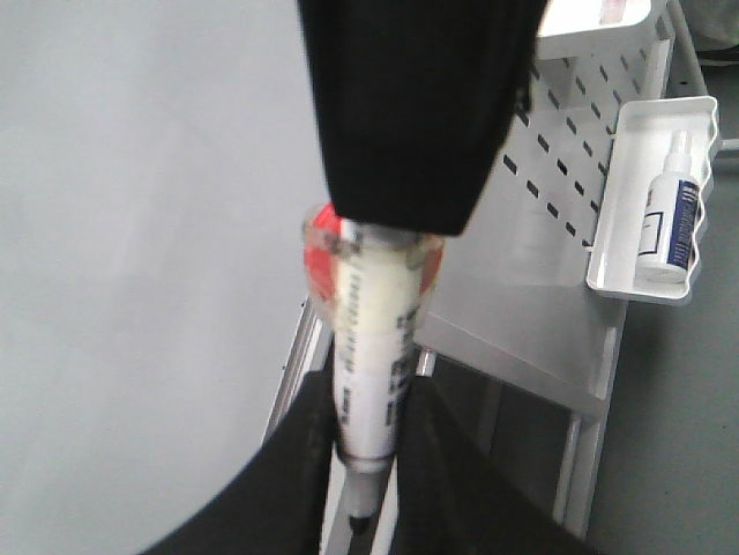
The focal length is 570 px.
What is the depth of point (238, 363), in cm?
23.3
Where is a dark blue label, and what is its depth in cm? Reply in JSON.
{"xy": [686, 202], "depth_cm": 48.8}
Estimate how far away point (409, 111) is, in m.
0.077
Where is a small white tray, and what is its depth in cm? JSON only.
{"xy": [648, 121], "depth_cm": 55.0}
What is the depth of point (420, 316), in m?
0.107
